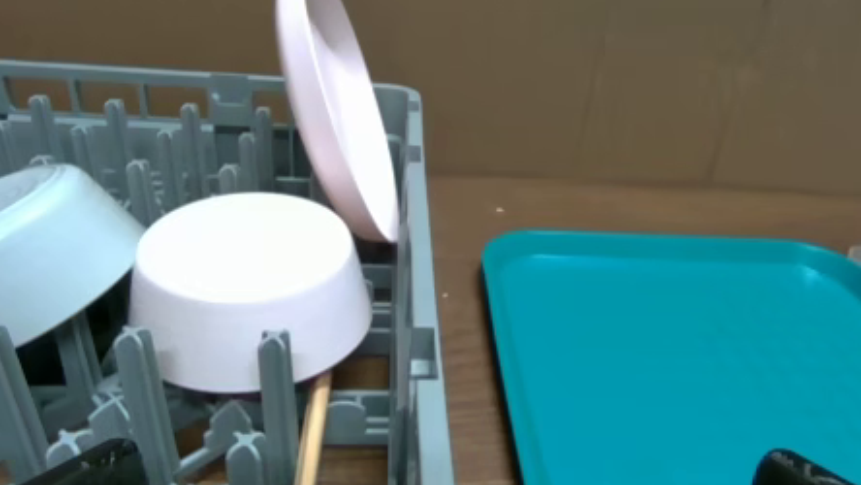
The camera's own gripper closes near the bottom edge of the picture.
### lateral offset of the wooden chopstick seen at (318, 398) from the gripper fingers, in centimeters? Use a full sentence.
Compared with the fingertips, the wooden chopstick seen at (318, 398) sits off to the side by 5.9 cm to the left.

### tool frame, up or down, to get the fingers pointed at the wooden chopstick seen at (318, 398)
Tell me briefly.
Go down.

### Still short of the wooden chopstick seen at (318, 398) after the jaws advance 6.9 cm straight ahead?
yes

